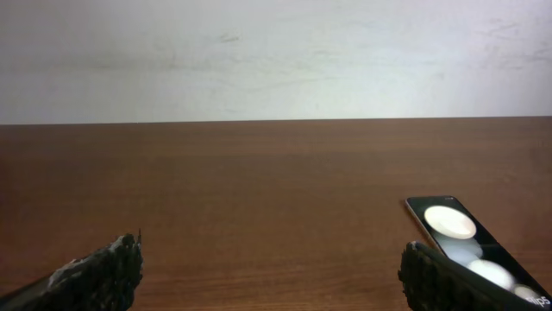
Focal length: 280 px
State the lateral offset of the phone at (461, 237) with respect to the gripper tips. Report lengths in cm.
Best guess: 21.6 cm to the right.
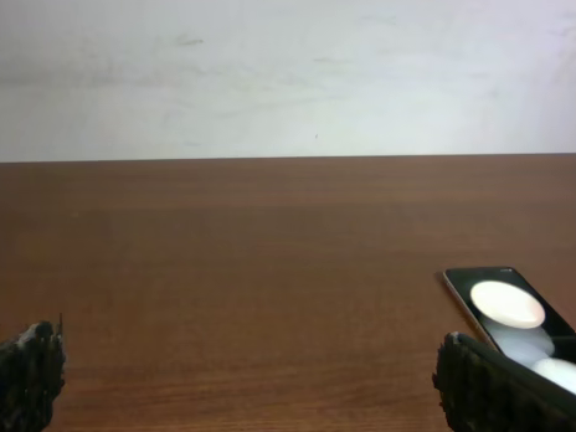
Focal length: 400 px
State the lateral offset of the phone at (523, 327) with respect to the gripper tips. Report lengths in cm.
Best guess: 21.6 cm to the right.
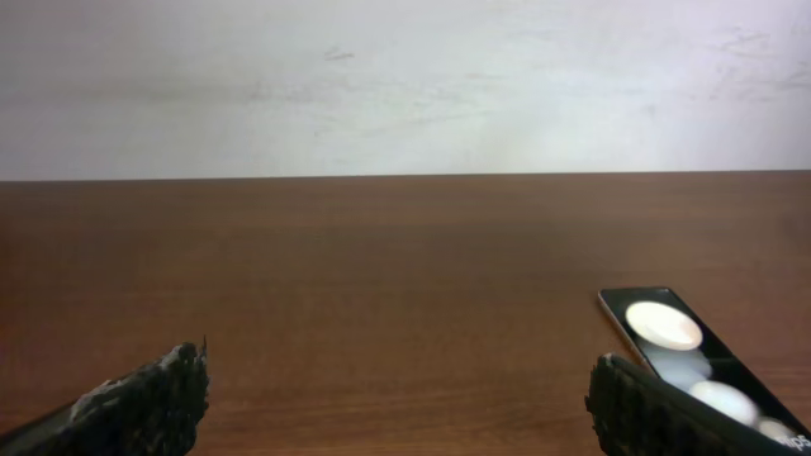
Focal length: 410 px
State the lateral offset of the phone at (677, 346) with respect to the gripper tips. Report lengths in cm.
Best guess: 21.6 cm to the right.
